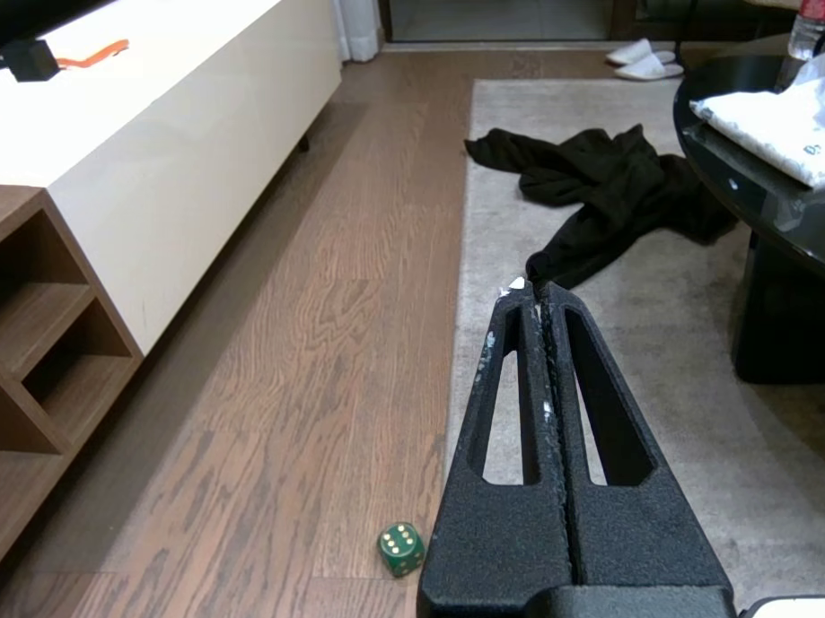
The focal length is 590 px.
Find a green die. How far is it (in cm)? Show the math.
Position in the image: (401, 545)
Endpoints: (390, 525), (412, 569)
Apparent size = √((412 - 390)² + (569 - 525)²) = 49 px
True size ≈ 6.1 cm
Depth = focal length · true size / apparent size = 590 · 6.1 / 49 = 73.4 cm
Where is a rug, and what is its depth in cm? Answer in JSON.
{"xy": [760, 442], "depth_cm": 87.8}
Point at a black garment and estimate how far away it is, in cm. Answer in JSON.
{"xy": [641, 194], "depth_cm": 125.8}
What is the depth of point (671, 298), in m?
1.128
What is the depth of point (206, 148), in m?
1.030
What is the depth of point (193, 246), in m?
1.004
